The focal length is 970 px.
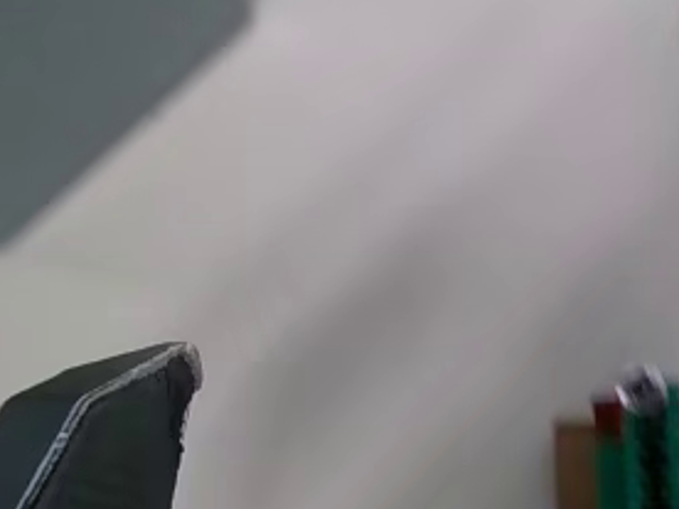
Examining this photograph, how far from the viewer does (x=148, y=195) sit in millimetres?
181

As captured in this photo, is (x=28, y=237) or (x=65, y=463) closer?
(x=65, y=463)

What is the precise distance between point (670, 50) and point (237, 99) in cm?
8.3

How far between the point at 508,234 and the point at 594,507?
5.1 cm

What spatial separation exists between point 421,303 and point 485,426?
0.95 inches

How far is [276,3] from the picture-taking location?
0.20m

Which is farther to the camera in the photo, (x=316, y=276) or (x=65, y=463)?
(x=316, y=276)

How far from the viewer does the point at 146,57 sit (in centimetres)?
18.0

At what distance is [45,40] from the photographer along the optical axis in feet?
0.53

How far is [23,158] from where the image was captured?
172 millimetres

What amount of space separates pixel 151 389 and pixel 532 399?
7.2 centimetres

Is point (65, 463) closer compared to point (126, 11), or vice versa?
point (65, 463)

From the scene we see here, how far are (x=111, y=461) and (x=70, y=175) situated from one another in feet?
0.36

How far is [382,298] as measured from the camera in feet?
0.53

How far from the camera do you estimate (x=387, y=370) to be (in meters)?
0.15

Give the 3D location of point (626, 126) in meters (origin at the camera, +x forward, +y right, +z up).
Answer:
(0.172, 0.052, 0.023)

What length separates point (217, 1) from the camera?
0.610 feet

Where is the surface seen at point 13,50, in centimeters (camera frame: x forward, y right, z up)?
(15.8, -5.0, 3.1)

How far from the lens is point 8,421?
0.08 meters

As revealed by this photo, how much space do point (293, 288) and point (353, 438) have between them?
0.03m

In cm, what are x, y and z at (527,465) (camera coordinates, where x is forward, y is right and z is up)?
(14.2, 2.8, -3.2)
